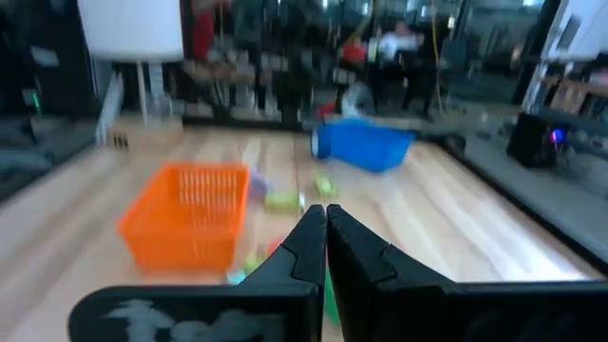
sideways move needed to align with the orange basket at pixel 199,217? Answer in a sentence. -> Lining my fingers up with the orange basket at pixel 199,217 takes a sideways move of 5.7 inches to the left.
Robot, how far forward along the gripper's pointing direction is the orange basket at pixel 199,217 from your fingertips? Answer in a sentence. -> Ignoring sideways offset, the orange basket at pixel 199,217 is ahead of the fingertips along the tool axis by 10.2 inches.
